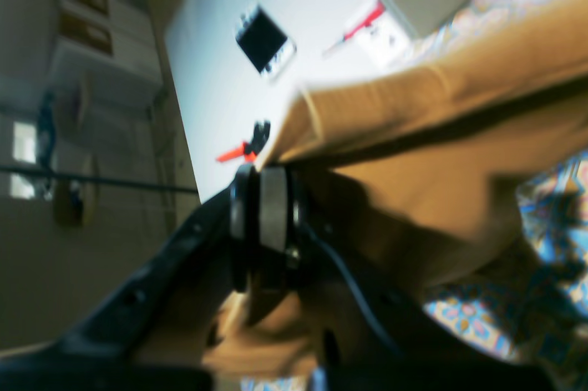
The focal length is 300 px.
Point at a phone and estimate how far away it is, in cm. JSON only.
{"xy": [268, 46], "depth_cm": 78.6}
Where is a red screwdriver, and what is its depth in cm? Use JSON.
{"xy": [351, 34], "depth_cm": 58.6}
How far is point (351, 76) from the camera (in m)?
0.58
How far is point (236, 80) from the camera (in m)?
0.89
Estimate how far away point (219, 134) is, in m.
0.93
